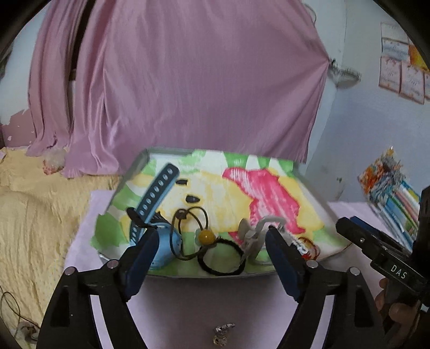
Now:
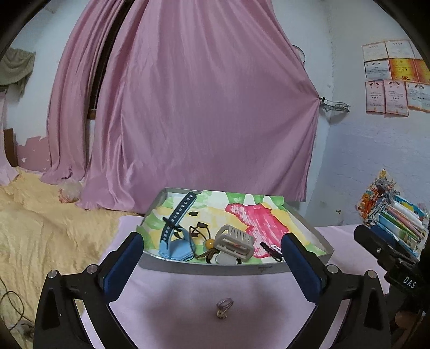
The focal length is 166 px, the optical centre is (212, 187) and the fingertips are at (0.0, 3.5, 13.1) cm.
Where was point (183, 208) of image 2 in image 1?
[161, 188]
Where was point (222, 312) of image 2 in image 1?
[220, 339]
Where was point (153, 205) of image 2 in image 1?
[128, 175]
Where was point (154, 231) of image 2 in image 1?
[125, 217]
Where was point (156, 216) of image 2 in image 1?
[131, 190]
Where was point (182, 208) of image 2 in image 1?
[160, 187]
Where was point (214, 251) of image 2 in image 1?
[209, 246]
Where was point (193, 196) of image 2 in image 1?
[174, 172]
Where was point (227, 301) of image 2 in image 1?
[226, 327]
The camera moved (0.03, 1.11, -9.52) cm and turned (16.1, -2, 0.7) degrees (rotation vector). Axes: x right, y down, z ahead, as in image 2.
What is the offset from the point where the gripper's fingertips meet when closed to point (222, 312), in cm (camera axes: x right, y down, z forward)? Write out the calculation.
In image 1: (220, 339)
Lens distortion: too large to triangulate
Depth ≈ 15.5 cm
Right of the camera ≈ 1.1 cm
Down from the camera ≈ 14.8 cm
From the fingertips = (right, down, depth) − fingertips = (1.1, 14.8, 15.5) − (0.0, 3.5, 13.1) = (1.1, 11.3, 2.4) cm
Between the fingers? no
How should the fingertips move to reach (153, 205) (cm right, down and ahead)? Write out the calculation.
In image 1: (128, 175)
Lens distortion: too large to triangulate
Depth ≈ 32.8 cm
Right of the camera ≈ -12.3 cm
Down from the camera ≈ 3.8 cm
From the fingertips = (right, down, depth) − fingertips = (-12.3, 3.8, 32.8) − (0.0, 3.5, 13.1) = (-12.3, 0.3, 19.7) cm
Between the fingers? no
